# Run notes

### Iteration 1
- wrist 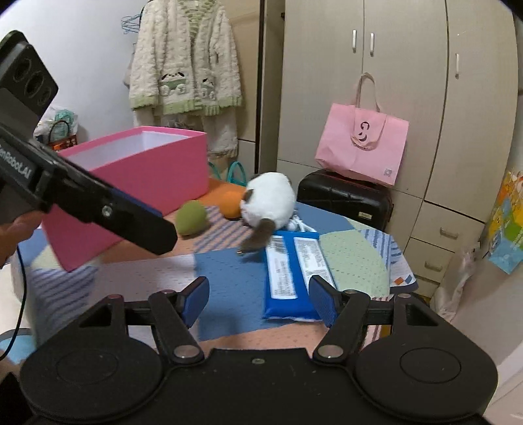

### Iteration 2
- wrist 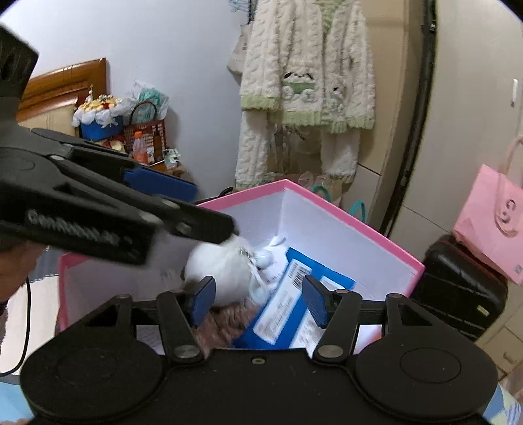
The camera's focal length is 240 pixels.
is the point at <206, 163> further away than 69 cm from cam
Yes.
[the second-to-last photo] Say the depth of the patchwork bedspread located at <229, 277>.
It's 25.2 cm away.
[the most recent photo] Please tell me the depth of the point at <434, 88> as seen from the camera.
Estimated at 57.2 cm.
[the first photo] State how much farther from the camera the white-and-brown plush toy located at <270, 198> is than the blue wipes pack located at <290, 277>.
Around 6.4 cm, I think.
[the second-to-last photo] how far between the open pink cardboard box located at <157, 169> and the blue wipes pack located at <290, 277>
Just about 23.0 cm.
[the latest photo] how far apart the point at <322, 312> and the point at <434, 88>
I'd say 91.0 cm.
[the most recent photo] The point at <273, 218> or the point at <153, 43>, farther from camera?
The point at <153, 43> is the more distant one.
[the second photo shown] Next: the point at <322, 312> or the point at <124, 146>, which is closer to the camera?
The point at <322, 312> is nearer.
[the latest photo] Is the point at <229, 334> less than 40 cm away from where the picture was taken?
Yes.
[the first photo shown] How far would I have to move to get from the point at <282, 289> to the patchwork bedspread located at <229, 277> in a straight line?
It's about 6.3 cm.
